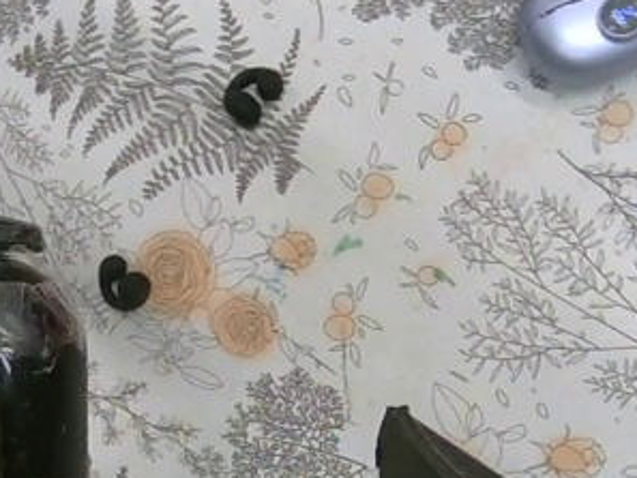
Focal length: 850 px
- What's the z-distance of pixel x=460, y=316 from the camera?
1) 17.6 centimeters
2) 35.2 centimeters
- 2)
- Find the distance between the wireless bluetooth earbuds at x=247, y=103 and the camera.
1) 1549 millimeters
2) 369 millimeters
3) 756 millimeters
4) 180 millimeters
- 2)
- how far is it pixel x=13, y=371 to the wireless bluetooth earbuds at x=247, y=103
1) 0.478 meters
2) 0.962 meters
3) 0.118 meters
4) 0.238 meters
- 4)
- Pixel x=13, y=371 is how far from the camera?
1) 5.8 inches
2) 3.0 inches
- 1)
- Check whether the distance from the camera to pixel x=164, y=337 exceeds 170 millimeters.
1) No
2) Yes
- 2)
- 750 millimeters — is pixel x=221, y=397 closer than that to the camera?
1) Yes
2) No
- 1)
